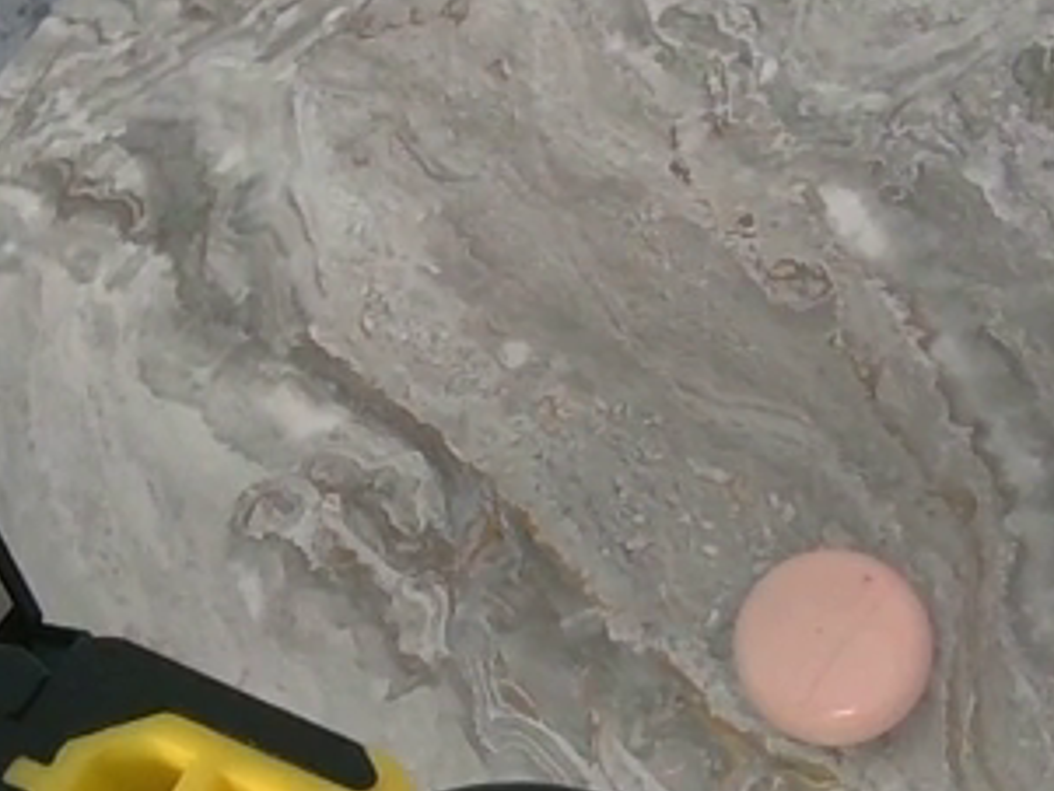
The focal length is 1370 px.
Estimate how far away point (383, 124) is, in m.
0.530
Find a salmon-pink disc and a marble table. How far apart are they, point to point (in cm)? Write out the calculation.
Salmon-pink disc: at (831, 645), depth ≈ 33.6 cm
Marble table: at (1013, 92), depth ≈ 41.3 cm
Gap across the image ≈ 16.9 cm
Depth gap = 41.3 − 33.6 = 7.7 cm
Distance = √(gap across the image² + depth gap²) = √(16.9² + 7.7²) = 18.6 cm
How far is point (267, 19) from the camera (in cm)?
59.5
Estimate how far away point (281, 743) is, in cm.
15.9
